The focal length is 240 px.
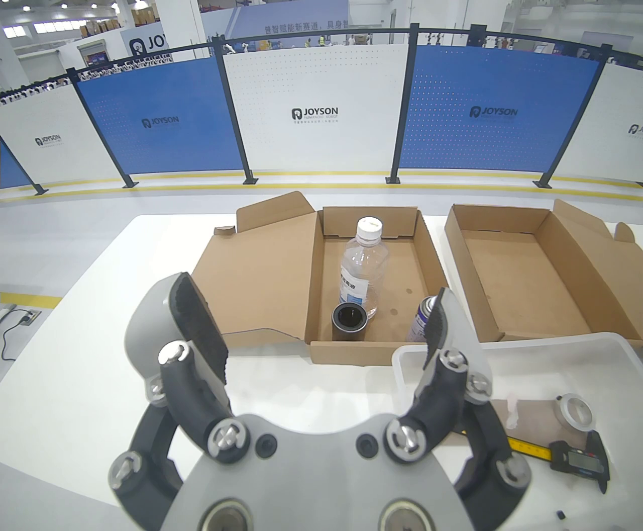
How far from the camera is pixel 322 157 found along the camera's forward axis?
2312mm

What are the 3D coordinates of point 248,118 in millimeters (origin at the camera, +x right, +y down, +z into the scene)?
(-617, -1418, 2122)

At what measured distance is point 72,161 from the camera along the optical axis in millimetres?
2583

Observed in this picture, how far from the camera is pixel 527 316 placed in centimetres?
39.6

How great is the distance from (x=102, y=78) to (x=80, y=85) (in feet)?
0.932

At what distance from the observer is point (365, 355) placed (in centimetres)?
33.6

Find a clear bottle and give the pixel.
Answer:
[364, 272]

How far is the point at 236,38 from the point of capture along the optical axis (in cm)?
171.8

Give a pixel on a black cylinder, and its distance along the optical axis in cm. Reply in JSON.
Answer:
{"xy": [348, 322], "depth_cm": 35.3}

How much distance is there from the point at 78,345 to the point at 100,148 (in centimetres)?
317.8

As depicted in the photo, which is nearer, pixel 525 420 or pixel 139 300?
pixel 525 420

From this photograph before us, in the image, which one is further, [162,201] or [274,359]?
[162,201]

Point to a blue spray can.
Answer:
[421, 317]

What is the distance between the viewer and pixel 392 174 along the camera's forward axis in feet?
7.594

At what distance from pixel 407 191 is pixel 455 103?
75.4 centimetres

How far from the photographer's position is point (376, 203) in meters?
2.065

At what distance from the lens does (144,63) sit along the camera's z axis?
186.2 centimetres

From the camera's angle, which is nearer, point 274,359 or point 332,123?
point 274,359

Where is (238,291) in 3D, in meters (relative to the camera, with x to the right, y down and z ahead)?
(-0.138, 0.028, 0.427)

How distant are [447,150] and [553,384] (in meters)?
2.378
